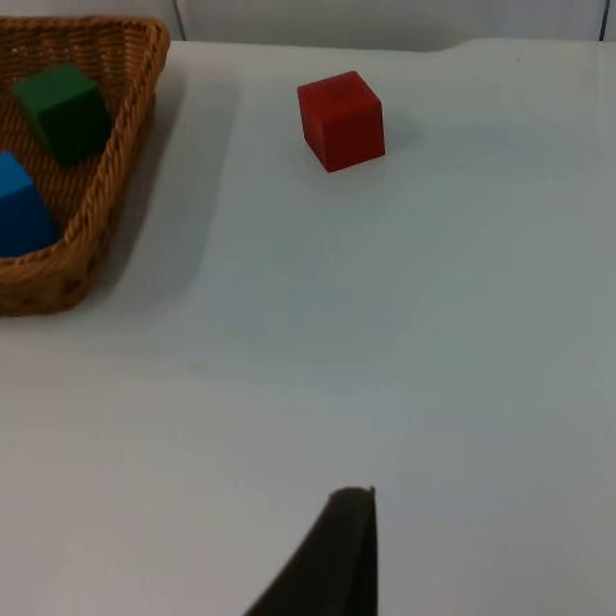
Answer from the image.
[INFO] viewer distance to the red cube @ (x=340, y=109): 0.577 m
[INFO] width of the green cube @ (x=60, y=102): 0.054 m
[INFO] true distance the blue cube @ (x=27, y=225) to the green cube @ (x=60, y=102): 0.105 m
